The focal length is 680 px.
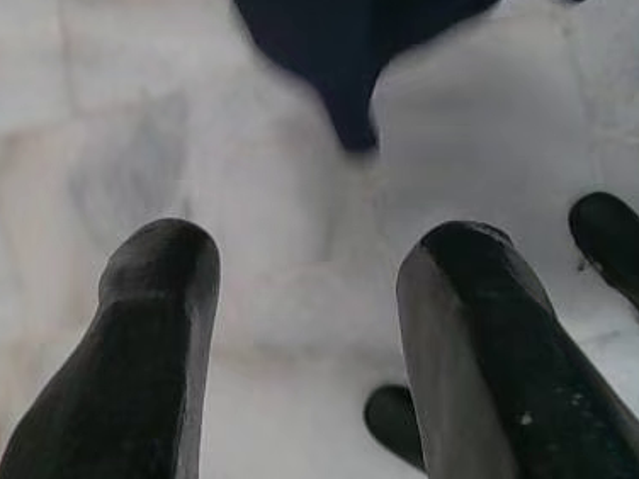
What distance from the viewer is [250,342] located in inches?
29.13

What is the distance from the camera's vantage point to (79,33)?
80.9 cm

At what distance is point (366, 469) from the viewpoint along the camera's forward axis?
2.349ft

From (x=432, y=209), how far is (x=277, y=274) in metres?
0.185

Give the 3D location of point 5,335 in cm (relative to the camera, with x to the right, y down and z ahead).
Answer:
(-35.4, 10.9, 74.0)

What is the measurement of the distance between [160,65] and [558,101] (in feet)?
1.507

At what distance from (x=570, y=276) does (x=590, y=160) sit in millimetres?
131

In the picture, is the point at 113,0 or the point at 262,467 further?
the point at 113,0

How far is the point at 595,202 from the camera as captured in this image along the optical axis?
2.444 ft

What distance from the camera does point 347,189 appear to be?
77.1 centimetres

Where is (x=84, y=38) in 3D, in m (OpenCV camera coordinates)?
(-0.288, -0.247, 0.808)

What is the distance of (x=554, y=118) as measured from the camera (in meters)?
0.783

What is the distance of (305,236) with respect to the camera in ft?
2.499

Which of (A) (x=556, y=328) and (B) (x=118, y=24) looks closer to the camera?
(A) (x=556, y=328)

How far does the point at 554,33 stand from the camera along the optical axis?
2.622 feet

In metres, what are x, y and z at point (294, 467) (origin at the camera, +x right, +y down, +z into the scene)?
(-0.026, 0.240, 0.716)

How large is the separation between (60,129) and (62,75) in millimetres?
70

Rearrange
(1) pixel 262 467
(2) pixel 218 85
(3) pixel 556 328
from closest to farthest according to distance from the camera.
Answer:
(3) pixel 556 328 → (1) pixel 262 467 → (2) pixel 218 85

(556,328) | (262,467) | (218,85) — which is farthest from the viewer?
(218,85)

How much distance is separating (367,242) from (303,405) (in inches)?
7.48

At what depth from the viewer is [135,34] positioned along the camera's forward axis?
808 millimetres

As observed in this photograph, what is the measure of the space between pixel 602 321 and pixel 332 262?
0.951 feet
